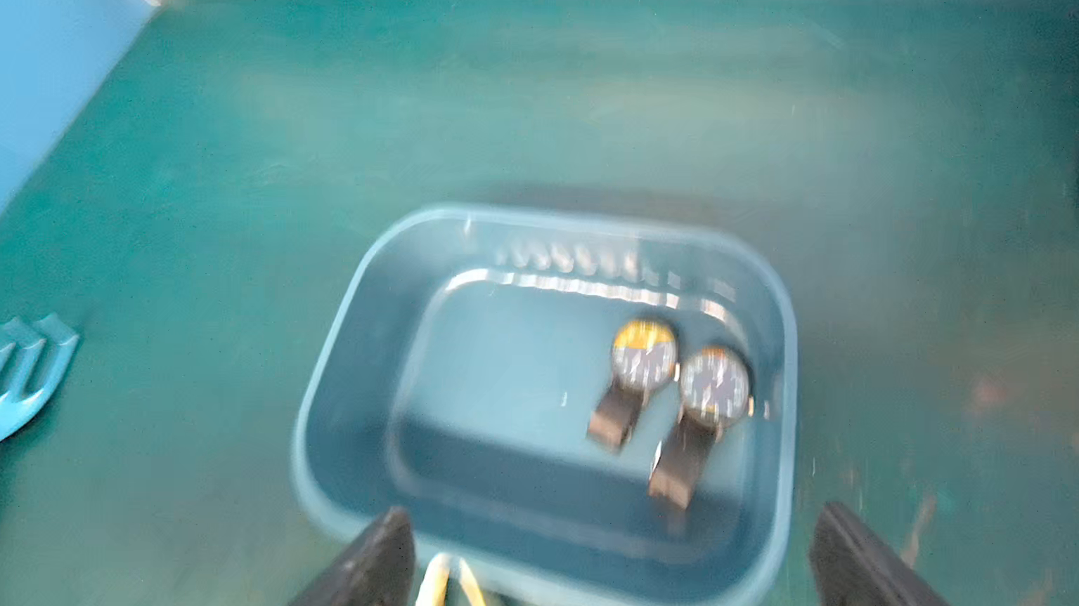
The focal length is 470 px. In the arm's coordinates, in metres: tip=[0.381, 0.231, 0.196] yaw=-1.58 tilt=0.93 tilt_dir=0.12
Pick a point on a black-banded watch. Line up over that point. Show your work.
Black-banded watch: pixel (645, 340)
Spot straight below the gripper: (654, 536)
Offset right in the picture ≈ 0.000 m
Offset up in the picture ≈ 0.099 m
Picture right, in the arm's axes = (cos(yaw), sin(yaw)) = (cos(-1.58), sin(-1.58)) = (-0.009, -1.000)
Picture up, in the arm's axes = (-sin(yaw), cos(yaw)) = (1.000, -0.009)
Move = offset right × picture right + offset up × picture up = 0.000 × (-0.009, -1.000) + 0.099 × (1.000, -0.009) = (0.099, -0.001) m
Target = tip + move = (0.381, 0.231) + (0.099, -0.001) = (0.480, 0.230) m
Length of the move = √(0.099² + (-0.001)²) = 0.099 m
Lined up before the move (within 0.02 m)? 0.099 ≥ 0.02, so no
